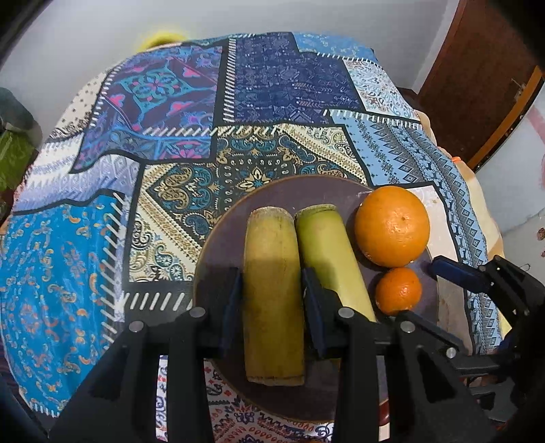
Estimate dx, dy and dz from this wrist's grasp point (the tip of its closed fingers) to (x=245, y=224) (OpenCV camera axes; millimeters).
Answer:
(-19, -31, 20)

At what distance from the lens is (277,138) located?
0.223 m

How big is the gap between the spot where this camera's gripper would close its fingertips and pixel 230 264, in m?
0.029

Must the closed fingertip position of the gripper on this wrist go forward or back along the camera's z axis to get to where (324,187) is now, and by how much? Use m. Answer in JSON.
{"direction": "forward", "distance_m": 0.043}

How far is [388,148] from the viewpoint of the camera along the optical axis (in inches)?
9.21

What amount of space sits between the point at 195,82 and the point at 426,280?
0.369 meters

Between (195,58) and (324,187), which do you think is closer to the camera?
(324,187)

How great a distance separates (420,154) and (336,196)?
0.180 meters

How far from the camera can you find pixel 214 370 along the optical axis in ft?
0.365

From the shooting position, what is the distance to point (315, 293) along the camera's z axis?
8.7 centimetres

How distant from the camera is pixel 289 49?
286 mm

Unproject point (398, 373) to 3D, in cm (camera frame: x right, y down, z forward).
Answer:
(4.0, 5.0, 4.5)

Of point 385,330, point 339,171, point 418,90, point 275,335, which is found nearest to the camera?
point 385,330

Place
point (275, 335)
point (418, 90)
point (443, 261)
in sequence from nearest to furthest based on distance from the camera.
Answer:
point (275, 335), point (443, 261), point (418, 90)

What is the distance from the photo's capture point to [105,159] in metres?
0.152

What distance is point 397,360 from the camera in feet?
0.162

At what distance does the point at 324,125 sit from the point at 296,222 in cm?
16.2

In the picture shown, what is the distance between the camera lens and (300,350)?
0.281 ft

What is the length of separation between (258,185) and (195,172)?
63mm

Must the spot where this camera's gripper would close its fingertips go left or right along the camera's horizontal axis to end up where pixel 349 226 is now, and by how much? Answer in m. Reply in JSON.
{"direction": "right", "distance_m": 0.063}

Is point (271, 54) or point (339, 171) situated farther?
point (271, 54)

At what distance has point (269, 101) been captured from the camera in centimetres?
24.8

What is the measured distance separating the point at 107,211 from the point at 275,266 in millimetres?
150

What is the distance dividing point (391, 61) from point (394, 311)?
1.882 m

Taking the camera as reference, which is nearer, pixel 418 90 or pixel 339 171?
pixel 339 171

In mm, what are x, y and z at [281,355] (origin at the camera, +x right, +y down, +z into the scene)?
(4, 63, 81)

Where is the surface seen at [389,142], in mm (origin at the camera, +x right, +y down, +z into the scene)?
(158, -104, 240)
